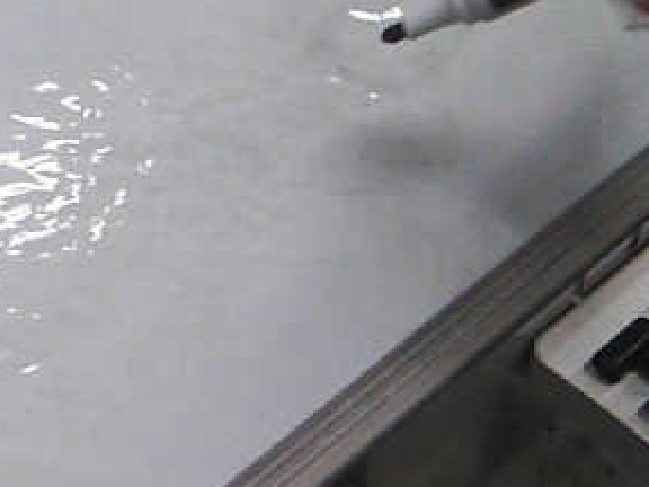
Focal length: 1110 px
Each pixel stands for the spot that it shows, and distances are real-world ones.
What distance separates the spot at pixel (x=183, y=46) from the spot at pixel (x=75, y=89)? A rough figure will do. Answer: about 35 mm
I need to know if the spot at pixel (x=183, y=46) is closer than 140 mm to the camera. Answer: no
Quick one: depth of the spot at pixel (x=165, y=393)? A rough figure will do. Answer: about 305 mm
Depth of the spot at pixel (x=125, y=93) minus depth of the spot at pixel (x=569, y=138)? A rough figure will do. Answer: about -79 mm
